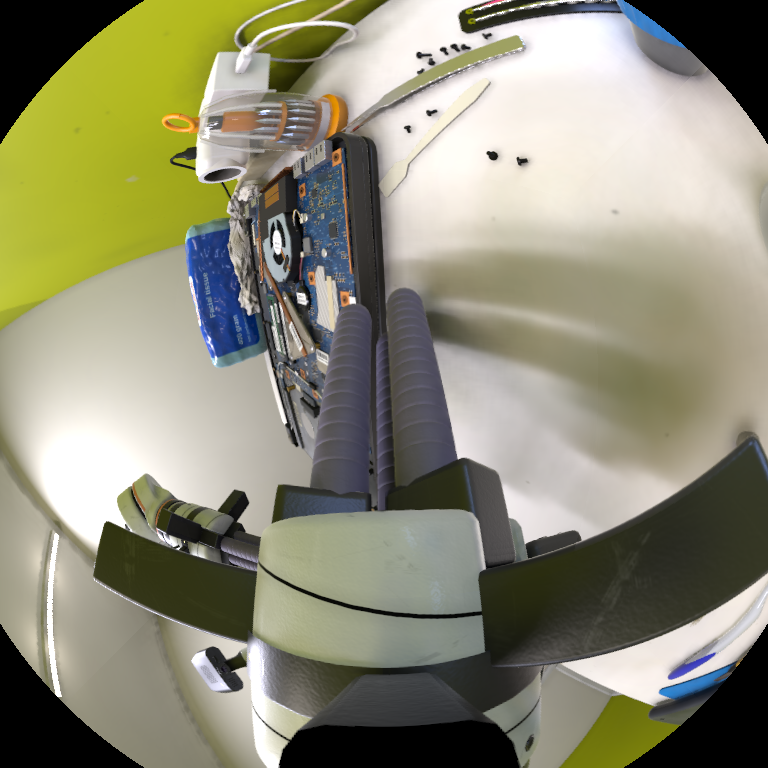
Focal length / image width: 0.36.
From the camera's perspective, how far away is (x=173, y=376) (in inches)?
48.33

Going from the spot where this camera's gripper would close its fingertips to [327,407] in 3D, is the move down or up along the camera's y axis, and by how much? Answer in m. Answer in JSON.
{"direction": "down", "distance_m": 0.042}

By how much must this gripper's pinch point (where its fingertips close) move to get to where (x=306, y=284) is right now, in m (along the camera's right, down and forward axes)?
(-0.061, -0.043, 0.062)

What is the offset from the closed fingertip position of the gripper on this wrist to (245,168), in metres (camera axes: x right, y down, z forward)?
(-0.121, -0.154, 0.028)

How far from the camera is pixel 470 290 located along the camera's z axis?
115mm

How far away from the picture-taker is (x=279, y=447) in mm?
1877

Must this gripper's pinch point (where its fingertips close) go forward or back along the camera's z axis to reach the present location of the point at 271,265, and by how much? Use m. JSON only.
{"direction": "forward", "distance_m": 0.084}

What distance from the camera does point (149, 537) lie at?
0.217 m

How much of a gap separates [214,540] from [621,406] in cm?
32.7

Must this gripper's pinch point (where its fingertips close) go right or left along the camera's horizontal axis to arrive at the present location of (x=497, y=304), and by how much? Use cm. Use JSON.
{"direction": "right", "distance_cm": 4.9}

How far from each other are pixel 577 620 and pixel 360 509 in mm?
53

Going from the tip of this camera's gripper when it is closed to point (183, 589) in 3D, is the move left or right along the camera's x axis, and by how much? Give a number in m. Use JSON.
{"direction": "left", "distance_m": 0.043}

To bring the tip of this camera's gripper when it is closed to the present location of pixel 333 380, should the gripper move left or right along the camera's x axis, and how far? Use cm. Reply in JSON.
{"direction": "left", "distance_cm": 1.7}

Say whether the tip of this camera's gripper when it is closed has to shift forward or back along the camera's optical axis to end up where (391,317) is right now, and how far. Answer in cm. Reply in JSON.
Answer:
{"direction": "back", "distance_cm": 2.9}

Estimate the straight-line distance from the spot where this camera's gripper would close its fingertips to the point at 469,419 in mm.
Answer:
72

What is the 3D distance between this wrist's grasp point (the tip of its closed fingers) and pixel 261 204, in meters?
0.185

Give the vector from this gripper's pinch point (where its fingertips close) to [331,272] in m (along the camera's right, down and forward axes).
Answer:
(-0.034, -0.037, 0.028)

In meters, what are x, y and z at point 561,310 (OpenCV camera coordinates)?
(0.067, -0.028, 0.086)

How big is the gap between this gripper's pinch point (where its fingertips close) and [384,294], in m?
0.030

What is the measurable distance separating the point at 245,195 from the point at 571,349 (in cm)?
34.9
